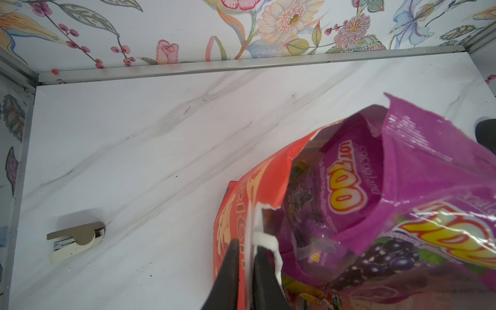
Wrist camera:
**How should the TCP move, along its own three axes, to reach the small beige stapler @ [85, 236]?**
23.1 cm to the left, then 12.8 cm down, then 11.0 cm forward

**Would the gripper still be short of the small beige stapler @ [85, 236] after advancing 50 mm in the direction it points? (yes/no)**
Yes

